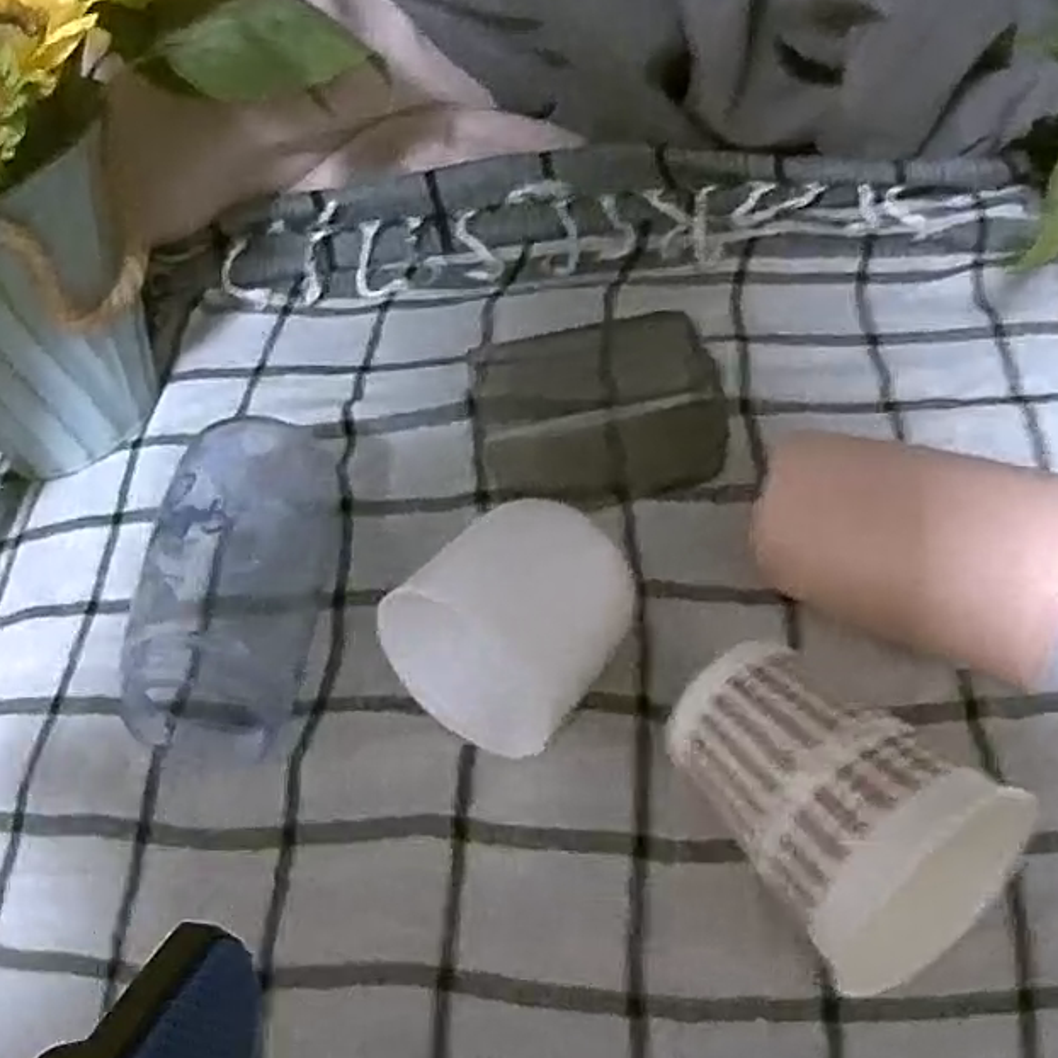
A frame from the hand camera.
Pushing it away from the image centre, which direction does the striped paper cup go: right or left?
right
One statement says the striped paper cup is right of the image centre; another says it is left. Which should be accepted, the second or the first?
the first
